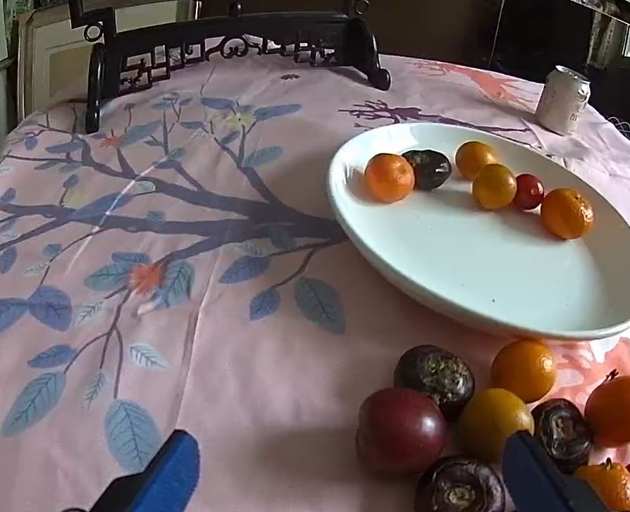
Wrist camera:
(1) How far from the camera would you say pixel (160, 105) is?
Solution: I'd say 18.5 in.
(2) Pixel (340, 264) — depth?
Solution: Depth: 11.0 in.
(3) At what distance from the camera does pixel (22, 486) appear?
Solution: I'd estimate 5.9 in.
(4) Compute the depth of pixel (375, 474) in camera coordinates.
Solution: Somewhere near 6.9 in.
(5) Range to pixel (63, 427)?
Solution: Approximately 7.0 in.
